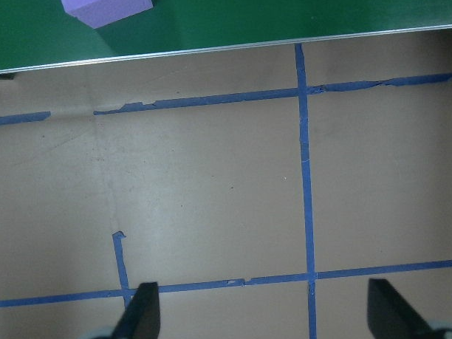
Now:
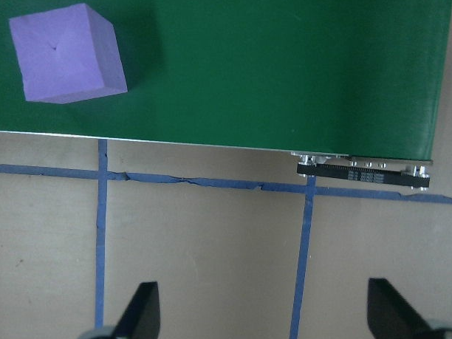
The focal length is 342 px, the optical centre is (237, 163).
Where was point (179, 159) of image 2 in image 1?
[374, 62]
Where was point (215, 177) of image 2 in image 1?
[410, 75]
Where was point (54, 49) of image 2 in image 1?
out of view
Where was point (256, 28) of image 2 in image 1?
out of view
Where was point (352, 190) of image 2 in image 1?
out of view
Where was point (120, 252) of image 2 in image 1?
[324, 164]
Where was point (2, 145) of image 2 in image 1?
[205, 78]
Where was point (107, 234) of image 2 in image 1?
[311, 148]
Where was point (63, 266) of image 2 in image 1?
[272, 186]
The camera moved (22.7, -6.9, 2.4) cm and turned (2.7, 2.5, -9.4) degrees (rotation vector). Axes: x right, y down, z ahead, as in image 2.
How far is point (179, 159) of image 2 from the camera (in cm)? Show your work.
In image 1: (374, 62)
Lens distortion: small
Corrected for the turn = (374, 62) rotated by (-2.7, -2.5, 9.4) degrees = (368, 103)
Parallax in x = 368 − 179 = 189 px
Pixels from centre = 368 − 237 = 131 px
Depth = (focal length × move right − pixels from centre × move ahead) ÷ parallax = (342 × 22.7 − 131 × 2.4) ÷ 189 = (7763.4 − 314.4) ÷ 189 = 7449 ÷ 189 = 39.4 cm
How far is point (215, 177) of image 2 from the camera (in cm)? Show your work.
In image 1: (410, 75)
Lens distortion: small
Corrected for the turn = (410, 75) rotated by (-2.7, -2.5, 9.4) degrees = (401, 121)
Parallax in x = 401 − 215 = 186 px
Pixels from centre = 401 − 237 = 164 px
Depth = (focal length × move right − pixels from centre × move ahead) ÷ parallax = (342 × 22.7 − 164 × 2.4) ÷ 186 = (7763.4 − 393.6) ÷ 186 = 7369.8 ÷ 186 = 39.6 cm
